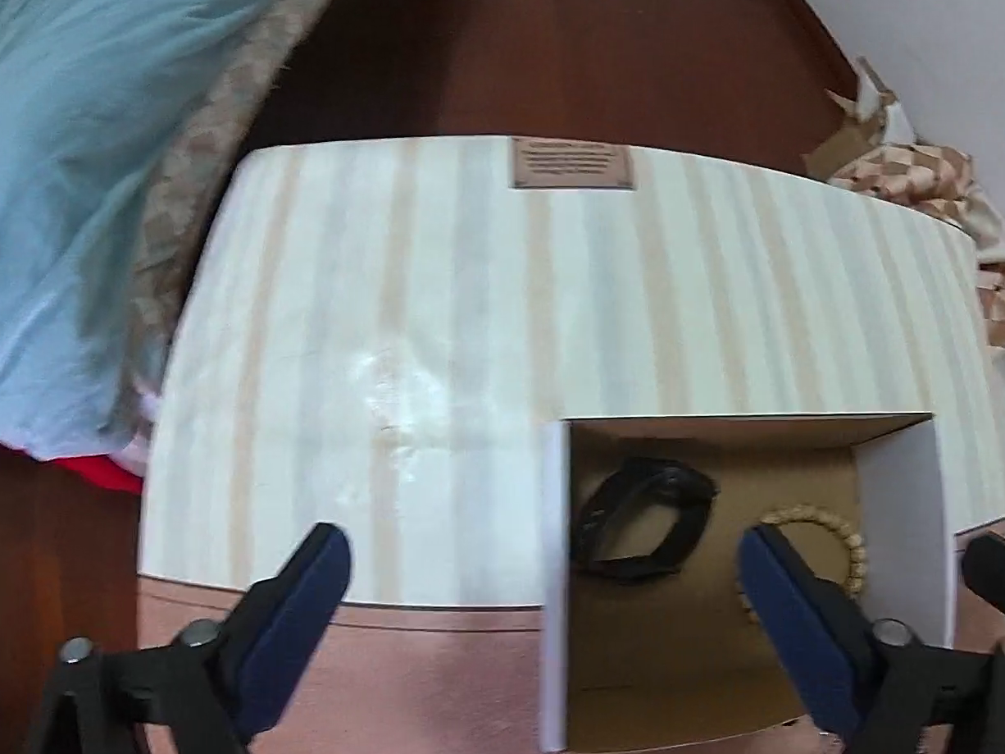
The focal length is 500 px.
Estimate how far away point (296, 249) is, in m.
0.267
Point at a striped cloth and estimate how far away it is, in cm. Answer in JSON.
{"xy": [390, 321], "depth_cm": 25.5}
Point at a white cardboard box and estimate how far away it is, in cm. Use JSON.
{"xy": [654, 665], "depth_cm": 20.8}
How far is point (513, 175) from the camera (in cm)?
28.5
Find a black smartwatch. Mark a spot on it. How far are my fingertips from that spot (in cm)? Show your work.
Where the fingertips would meet: at (541, 514), depth ≈ 13.1 cm
Black smartwatch: at (645, 480), depth ≈ 19.3 cm
Forward = object depth - fingertip depth = 19.3 - 13.1 = 6.2 cm
Right of the fingertips ≈ 4.1 cm
Down from the fingertips ≈ 0.4 cm
Distance = sqrt(forward^2 + right^2 + down^2) = sqrt(6.2^2 + 4.1^2 + 0.4^2) = 7.4 cm
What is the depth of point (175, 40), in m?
0.229
